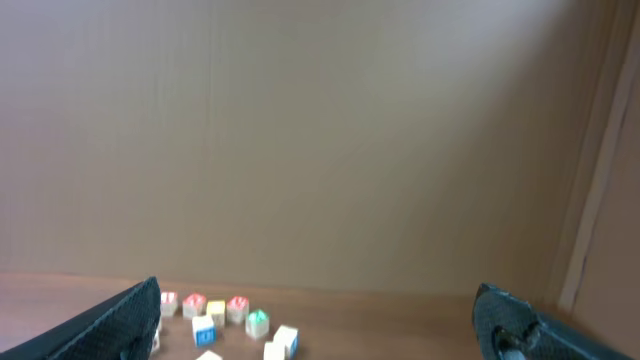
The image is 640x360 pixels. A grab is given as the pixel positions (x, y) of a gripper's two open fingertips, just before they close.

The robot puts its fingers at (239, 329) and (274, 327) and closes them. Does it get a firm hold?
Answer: Yes

